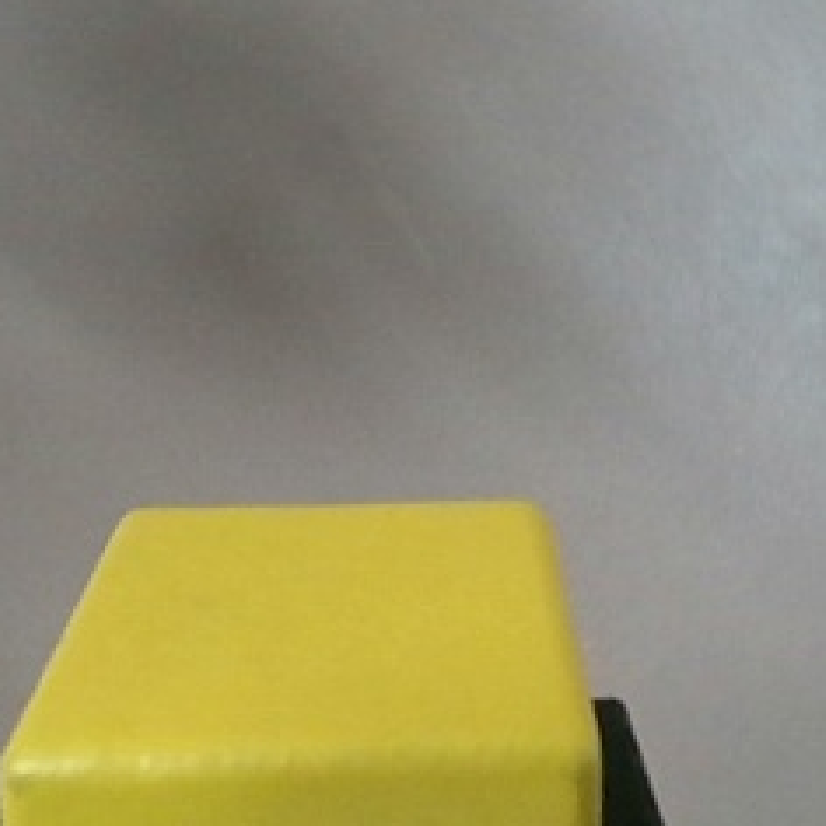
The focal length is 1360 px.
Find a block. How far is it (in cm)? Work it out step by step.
Location: (299, 771)
Edge pixels: (1, 803), (596, 803)
Apparent size = 596 - 1 = 595 px
Actual size ≈ 4.8 cm
Distance from the camera = focal length × actual size / apparent size = 1360 × 4.8 / 595 = 11.0 cm
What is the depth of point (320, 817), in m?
0.108
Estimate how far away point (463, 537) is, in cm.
14.4
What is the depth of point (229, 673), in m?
0.118
